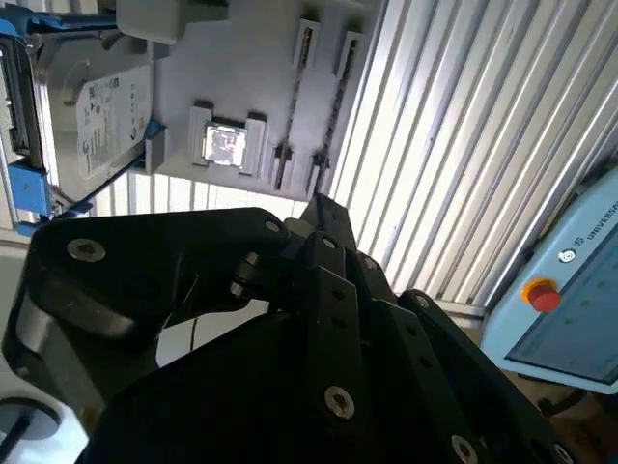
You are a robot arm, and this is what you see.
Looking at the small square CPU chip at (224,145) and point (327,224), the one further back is the small square CPU chip at (224,145).
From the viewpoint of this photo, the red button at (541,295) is 39.3 centimetres away.
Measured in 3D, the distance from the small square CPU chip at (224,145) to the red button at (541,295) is 35.1 centimetres.
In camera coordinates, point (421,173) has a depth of 37.4 centimetres.
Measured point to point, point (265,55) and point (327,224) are 22.7 centimetres apart.
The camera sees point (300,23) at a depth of 28.2 centimetres.
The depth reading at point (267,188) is 36.8 centimetres.
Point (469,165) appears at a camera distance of 37.1 centimetres.
